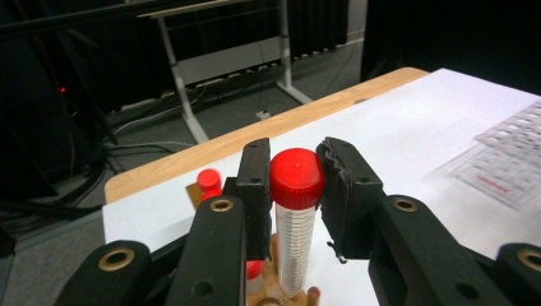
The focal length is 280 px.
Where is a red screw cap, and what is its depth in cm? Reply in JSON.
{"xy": [297, 177], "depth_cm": 8.7}
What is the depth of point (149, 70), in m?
1.998
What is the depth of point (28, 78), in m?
1.102
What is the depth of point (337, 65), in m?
2.340
